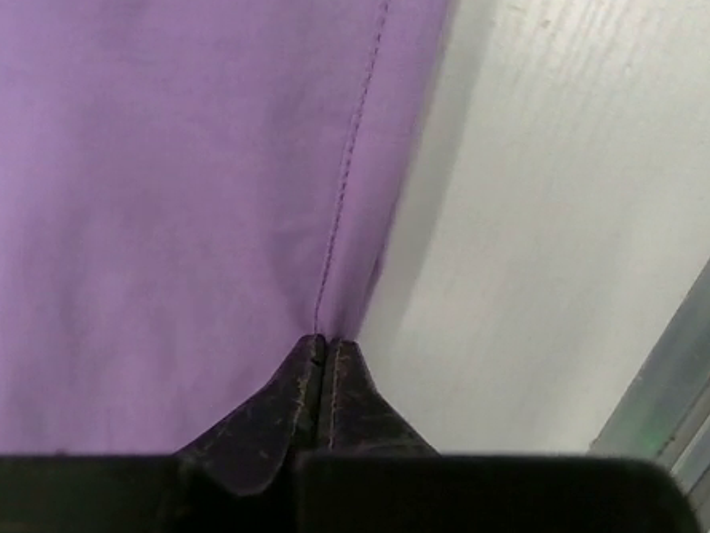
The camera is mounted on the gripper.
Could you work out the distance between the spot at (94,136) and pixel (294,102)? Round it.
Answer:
0.05 metres.
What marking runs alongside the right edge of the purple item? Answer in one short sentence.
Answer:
A line of stitching runs alongside the edge.
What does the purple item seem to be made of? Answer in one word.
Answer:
Fabric
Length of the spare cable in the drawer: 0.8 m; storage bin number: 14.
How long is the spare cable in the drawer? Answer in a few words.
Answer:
0.8 m
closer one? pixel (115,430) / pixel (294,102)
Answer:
Pixel (294,102).
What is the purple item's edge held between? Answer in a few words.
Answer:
The dark gripper tips
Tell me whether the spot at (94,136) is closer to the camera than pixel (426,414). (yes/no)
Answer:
Yes.
